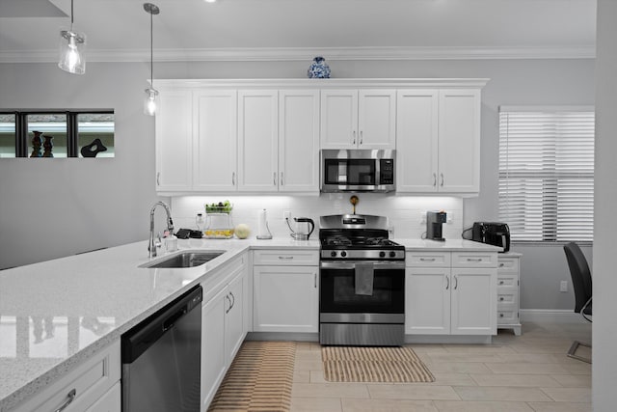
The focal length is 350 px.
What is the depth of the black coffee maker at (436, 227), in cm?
360.2
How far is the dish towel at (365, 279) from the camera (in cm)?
311.9
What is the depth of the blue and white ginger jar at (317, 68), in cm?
351.6
